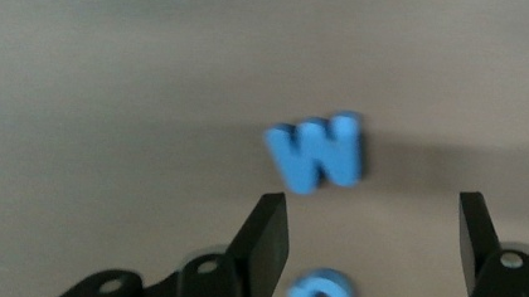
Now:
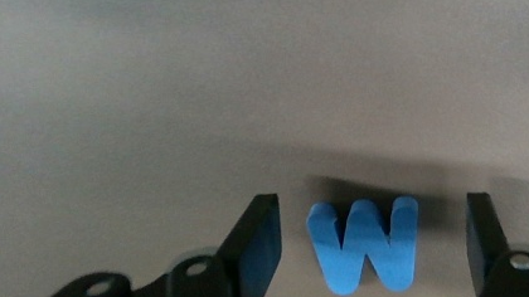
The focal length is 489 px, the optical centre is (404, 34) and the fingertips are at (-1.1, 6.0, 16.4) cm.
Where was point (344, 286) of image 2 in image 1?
[303, 188]
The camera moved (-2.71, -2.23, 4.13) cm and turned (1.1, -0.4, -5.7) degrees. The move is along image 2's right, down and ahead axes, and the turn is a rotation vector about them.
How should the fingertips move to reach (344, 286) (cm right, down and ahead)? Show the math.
Match in image 1: (303, 188)
Lens distortion: small
With the camera's turn undone = (303, 188) rotated by (-1.1, 0.4, 5.7) degrees = (291, 187)
Disparity in y = 187 - 286 = -99 px
Pixels from centre = 187 - 34 = 153 px
Depth = (focal length * move down - pixels from centre * move ahead) / disparity = (489 * (-2.23) - 153 * 4.13) / (-99) = (-1090.47 - 631.89) / (-99) = -1722.36 / (-99) = 17.4 cm
Right of the camera = (x - centre x) * depth / focal length = (344 - 404) * 17.4 / 489 = -2.1 cm
Down from the camera = (y - centre y) * depth / focal length = (286 - 34) * 17.4 / 489 = 9.0 cm
Offset = (right, down, depth) - fingertips = (-2.1, 9.0, 17.4) - (-1.1, 6.0, 16.4) = (-1.0, 3.0, 1.0) cm
Between the fingers? no
